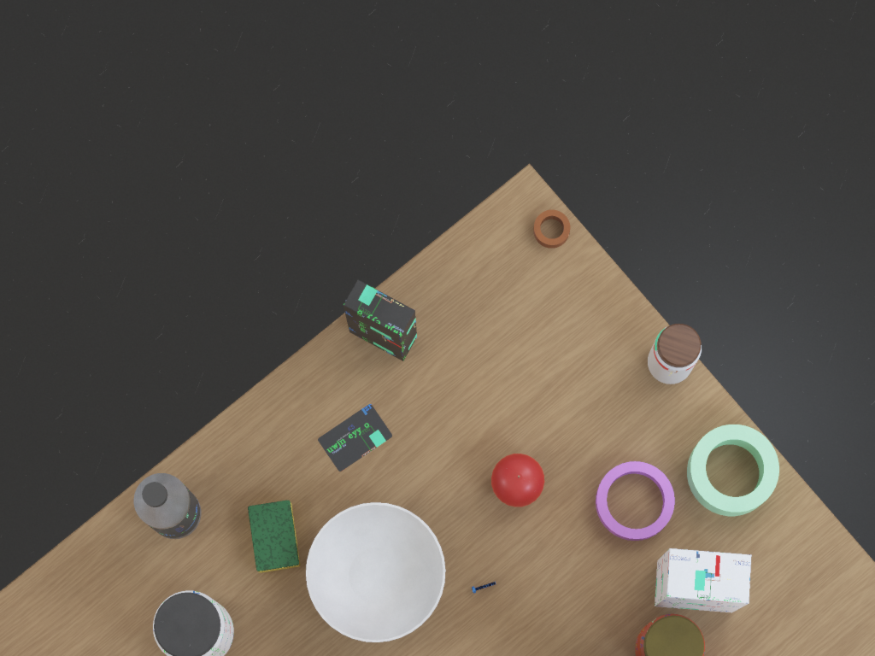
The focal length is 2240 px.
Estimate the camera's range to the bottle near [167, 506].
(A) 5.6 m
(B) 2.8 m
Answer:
(B)
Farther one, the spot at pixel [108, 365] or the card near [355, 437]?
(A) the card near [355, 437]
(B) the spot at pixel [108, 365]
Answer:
(B)
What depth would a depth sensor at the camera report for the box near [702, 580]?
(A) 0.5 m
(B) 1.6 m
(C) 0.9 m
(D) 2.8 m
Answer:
(D)
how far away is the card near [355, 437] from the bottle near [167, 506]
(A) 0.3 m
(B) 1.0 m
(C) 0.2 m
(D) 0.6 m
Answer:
(A)
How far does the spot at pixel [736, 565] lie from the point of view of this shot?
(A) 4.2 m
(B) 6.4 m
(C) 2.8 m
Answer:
(C)
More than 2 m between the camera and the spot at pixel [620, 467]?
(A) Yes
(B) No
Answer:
(A)
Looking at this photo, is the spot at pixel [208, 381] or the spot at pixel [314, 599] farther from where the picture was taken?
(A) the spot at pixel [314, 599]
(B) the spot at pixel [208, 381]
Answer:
(B)
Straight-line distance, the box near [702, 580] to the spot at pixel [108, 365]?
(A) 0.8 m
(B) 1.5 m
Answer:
(B)
